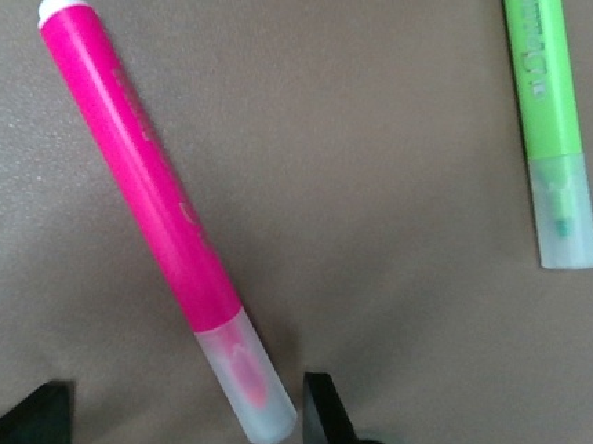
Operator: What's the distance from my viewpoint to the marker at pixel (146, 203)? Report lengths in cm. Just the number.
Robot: 13.5
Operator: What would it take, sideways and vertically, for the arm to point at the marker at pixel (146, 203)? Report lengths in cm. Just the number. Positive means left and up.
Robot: [0.8, 6.2]
